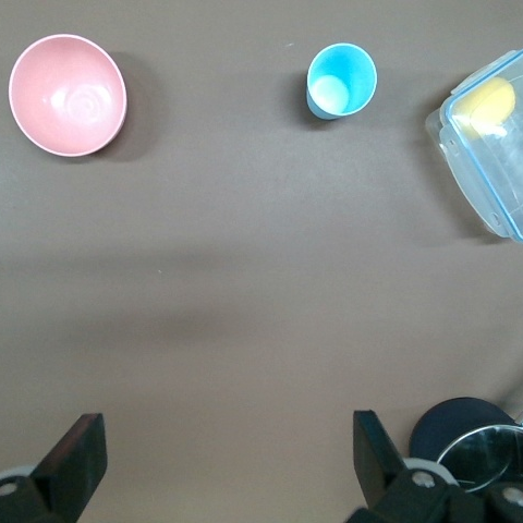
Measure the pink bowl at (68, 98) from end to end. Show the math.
Physical size: about 13.5 cm
Edges: (27, 136), (108, 54)
Size in the image = sqrt((108 - 27)^2 + (136 - 54)^2) = 115 px
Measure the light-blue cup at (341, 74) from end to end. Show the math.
Physical size: about 9.0 cm
Edges: (341, 43), (341, 116)
Size in the image = 116 - 43 = 73 px
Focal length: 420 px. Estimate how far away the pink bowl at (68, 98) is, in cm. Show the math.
Depth = focal length * physical size / size in the image = 420 * 13.5 / 115 = 49.3 cm
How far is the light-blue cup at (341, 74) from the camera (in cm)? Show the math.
Depth = focal length * physical size / size in the image = 420 * 9.0 / 73 = 51.8 cm
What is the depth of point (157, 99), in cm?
53.1
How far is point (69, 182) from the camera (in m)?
0.544
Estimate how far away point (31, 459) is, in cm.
60.4
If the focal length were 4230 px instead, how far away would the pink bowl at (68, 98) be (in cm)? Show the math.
Depth = focal length * physical size / size in the image = 4230 * 13.5 / 115 = 496.6 cm
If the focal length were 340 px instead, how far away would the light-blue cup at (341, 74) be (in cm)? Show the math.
Depth = focal length * physical size / size in the image = 340 * 9.0 / 73 = 41.9 cm
